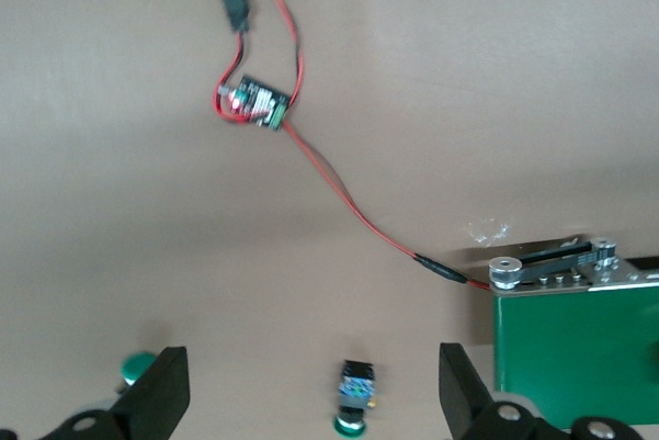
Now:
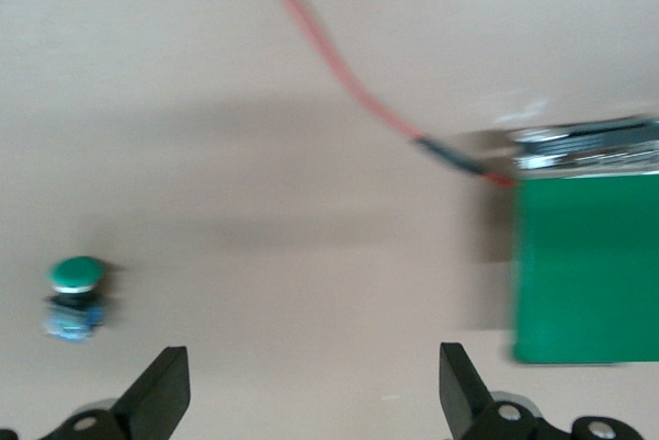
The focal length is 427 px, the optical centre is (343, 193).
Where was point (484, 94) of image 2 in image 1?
[465, 222]
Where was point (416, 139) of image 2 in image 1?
[414, 257]
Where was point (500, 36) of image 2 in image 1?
[475, 182]
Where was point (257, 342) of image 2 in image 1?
[290, 416]
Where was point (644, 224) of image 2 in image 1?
[588, 325]
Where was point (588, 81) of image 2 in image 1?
[542, 211]
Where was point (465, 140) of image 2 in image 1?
[452, 255]
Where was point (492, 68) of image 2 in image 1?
[470, 204]
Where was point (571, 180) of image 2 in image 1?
[532, 297]
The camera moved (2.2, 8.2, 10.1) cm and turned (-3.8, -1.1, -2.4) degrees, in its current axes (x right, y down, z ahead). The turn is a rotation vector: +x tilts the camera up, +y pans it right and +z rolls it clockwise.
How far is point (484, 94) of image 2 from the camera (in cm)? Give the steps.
Match in image 1: (465, 222)
Lens distortion: small
Corrected for the turn = (465, 222) rotated by (3.8, 1.1, 2.4) degrees = (473, 199)
Shift in y = 199 - 94 = 105 px
Pixels from centre = 199 - 193 = 6 px
Depth = (focal length · move down - pixels from centre · move ahead) / shift = (427 · 8.2 - 6 · 10.1) / 105 = (3501.4 - 60.6) / 105 = 3440.8 / 105 = 32.8 cm
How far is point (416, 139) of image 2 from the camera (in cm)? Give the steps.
Match in image 1: (414, 257)
Lens distortion: small
Corrected for the turn = (414, 257) rotated by (3.8, 1.1, 2.4) degrees = (420, 232)
Shift in y = 232 - 139 = 93 px
Pixels from centre = 232 - 193 = 39 px
Depth = (focal length · move down - pixels from centre · move ahead) / shift = (427 · 8.2 - 39 · 10.1) / 93 = (3501.4 - 393.9) / 93 = 3107.5 / 93 = 33.4 cm
